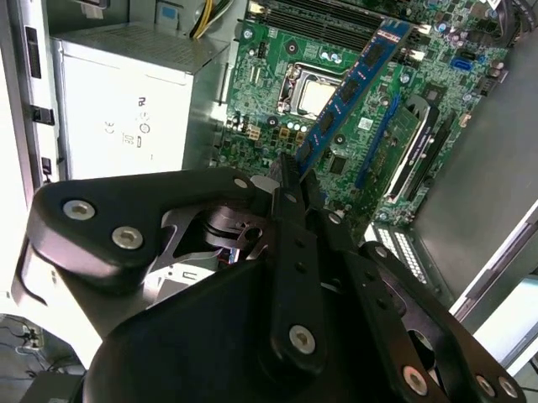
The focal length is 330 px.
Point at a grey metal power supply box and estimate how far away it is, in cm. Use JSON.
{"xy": [139, 86], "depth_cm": 19.8}
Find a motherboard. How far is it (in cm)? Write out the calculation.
Pixel: (383, 159)
Edge pixels: (243, 22), (455, 140)
Span in pixels = √((455 - 243)² + (140 - 22)²) = 243 px
Physical span ≈ 24.7 cm
Distance = focal length · physical span / span in pixels = 330 · 24.7 / 243 = 33.5 cm
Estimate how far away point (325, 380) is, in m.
0.069
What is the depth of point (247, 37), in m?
0.308
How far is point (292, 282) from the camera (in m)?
0.082
